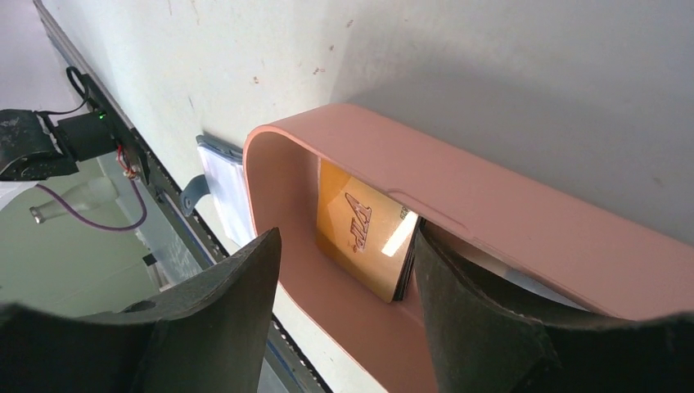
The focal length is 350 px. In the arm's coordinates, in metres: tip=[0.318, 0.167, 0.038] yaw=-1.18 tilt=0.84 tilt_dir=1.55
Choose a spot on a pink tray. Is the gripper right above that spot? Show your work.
Pink tray: pixel (618, 266)
Where the gripper would land: (368, 222)
Gap right in the image: about 0.085 m
Gap up in the image: about 0.038 m, ignoring height (the point only appears below the landing spot because of the viewpoint)
Image right, in the arm's axes = (cos(yaw), sin(yaw)) = (cos(-1.18), sin(-1.18)) = (0.381, -0.925)
Image up, in the arm's axes = (-sin(yaw), cos(yaw)) = (0.925, 0.381)
Move = gap right * image right + gap up * image up = 0.085 * (0.381, -0.925) + 0.038 * (0.925, 0.381) = (0.068, -0.064) m
New position = tip + move = (0.318, 0.167) + (0.068, -0.064) = (0.386, 0.103) m
Distance to move = sqrt(0.068^2 + (-0.064)^2) = 0.093 m
Lined up (within 0.02 m)? 0.093 >= 0.02, so no
